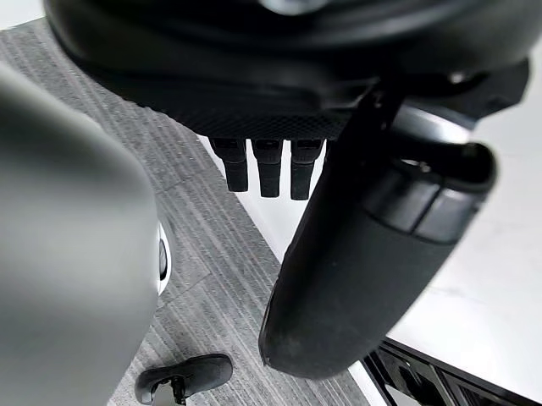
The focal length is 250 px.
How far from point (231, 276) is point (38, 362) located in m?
0.49

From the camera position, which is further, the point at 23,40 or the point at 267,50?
the point at 23,40

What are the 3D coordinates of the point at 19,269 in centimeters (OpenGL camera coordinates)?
(-12.3, -2.6, -11.6)

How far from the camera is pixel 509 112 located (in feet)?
0.44

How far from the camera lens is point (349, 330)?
0.212 ft

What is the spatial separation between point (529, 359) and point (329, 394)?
22.79 inches

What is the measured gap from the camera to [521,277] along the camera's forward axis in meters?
0.18

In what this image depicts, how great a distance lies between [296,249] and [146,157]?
61.4 cm

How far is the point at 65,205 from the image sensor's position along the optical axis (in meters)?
0.16

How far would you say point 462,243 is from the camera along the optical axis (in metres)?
0.20

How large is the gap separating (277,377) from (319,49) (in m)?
0.71

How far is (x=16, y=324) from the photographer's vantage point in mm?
110

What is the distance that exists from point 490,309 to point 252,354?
1.737ft

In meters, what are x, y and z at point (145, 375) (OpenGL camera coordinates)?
(-0.289, -0.341, -0.525)

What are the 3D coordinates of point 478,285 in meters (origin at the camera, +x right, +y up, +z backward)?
(0.161, -0.059, -0.208)

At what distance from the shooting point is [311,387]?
25.23 inches

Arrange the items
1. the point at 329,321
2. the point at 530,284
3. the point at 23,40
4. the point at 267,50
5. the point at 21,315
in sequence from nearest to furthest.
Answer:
the point at 267,50, the point at 329,321, the point at 21,315, the point at 530,284, the point at 23,40

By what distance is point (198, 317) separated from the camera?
0.57m

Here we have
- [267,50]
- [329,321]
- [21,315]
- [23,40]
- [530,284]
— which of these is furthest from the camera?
[23,40]

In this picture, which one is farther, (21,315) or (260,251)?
(260,251)

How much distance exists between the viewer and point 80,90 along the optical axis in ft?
1.77

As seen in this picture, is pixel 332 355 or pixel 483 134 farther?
pixel 483 134

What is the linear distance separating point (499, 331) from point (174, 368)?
58.0 cm
